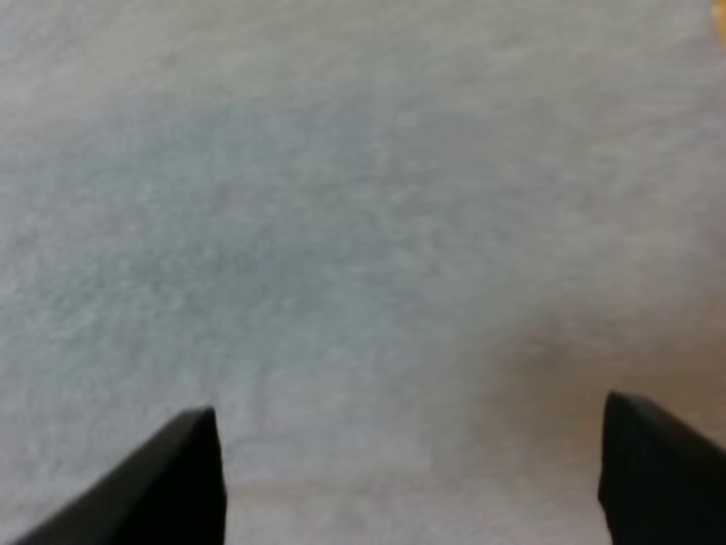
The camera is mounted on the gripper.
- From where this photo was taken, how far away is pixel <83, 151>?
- 11.3 inches or so.
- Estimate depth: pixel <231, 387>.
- Approximately 10.0 inches.
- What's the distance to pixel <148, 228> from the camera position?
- Maybe 10.8 inches.
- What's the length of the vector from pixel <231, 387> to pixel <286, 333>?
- roughly 1.1 inches
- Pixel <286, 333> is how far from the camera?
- Roughly 10.0 inches from the viewpoint.
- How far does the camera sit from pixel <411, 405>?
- Estimated at 9.4 inches.
